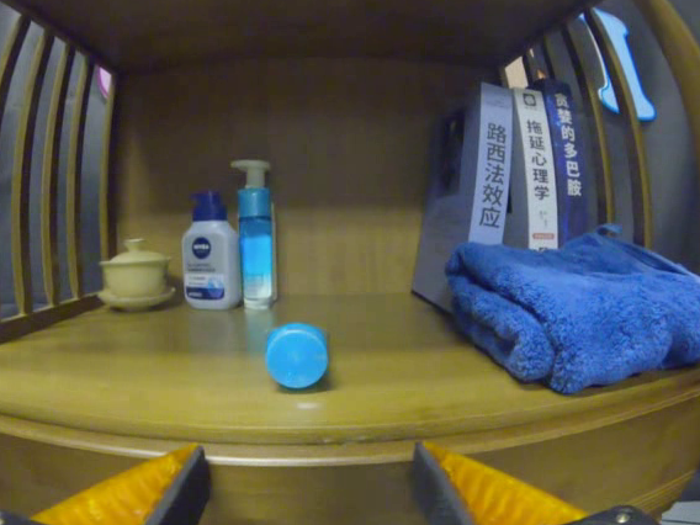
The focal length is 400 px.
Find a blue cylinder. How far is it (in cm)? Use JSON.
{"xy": [297, 355], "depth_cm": 19.9}
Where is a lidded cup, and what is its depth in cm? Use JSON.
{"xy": [134, 271], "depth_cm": 41.7}
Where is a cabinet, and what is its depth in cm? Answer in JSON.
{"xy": [308, 504], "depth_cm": 15.0}
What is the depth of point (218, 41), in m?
0.404
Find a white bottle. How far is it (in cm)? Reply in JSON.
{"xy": [211, 258], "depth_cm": 42.9}
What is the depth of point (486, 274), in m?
0.256
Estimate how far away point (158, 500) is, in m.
0.100
